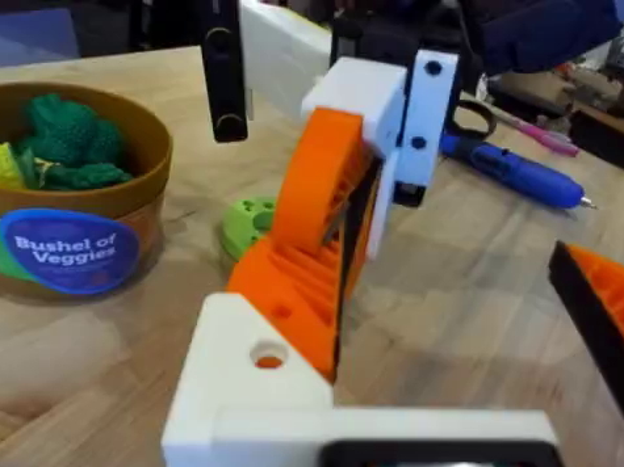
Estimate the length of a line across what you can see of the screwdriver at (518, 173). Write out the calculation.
True span ≈ 4.3 cm
Opposite edges: (512, 188), (525, 157)
Apparent span = sqrt((525 - 512)^2 + (188 - 157)^2) = 34 px
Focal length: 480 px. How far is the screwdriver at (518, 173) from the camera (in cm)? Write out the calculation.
Distance = focal length * true span / apparent span = 480 * 4.3 / 34 = 60.7 cm
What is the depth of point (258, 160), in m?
0.538
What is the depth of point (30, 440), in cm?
25.1
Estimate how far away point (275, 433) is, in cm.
8.2
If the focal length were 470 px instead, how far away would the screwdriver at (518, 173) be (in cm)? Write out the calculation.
Distance = focal length * true span / apparent span = 470 * 4.3 / 34 = 59.4 cm
